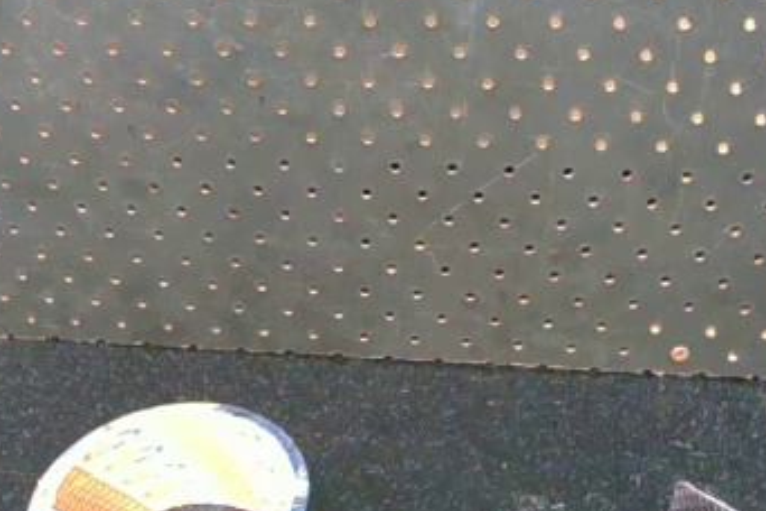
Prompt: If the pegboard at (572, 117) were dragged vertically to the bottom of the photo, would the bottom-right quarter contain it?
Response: Yes.

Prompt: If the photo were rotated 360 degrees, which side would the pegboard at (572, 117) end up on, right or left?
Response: Right.

